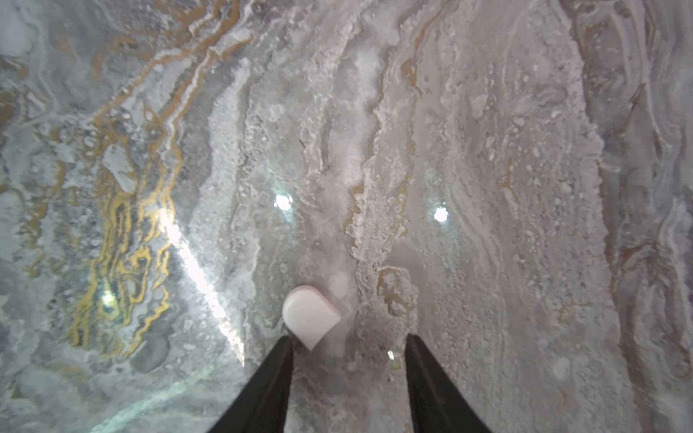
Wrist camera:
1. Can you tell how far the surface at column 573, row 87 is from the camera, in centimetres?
11 centimetres.
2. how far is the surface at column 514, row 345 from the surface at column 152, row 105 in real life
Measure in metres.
0.18 metres.
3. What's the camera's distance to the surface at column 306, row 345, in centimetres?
10 centimetres.
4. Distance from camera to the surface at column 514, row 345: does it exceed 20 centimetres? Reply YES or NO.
NO.
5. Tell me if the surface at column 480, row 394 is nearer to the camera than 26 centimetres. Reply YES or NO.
YES.
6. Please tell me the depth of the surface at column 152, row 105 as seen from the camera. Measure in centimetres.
9 centimetres.
